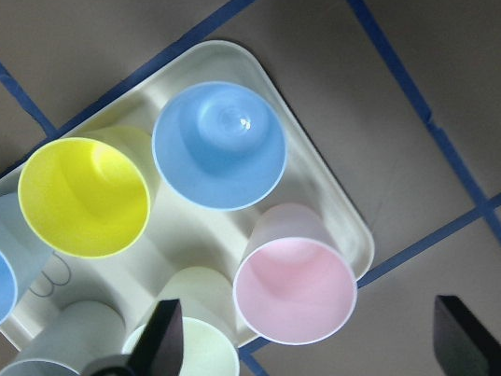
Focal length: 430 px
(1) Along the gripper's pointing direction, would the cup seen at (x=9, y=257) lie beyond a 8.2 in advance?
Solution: No
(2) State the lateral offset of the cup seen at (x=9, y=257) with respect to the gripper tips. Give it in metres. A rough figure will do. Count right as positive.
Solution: -0.17
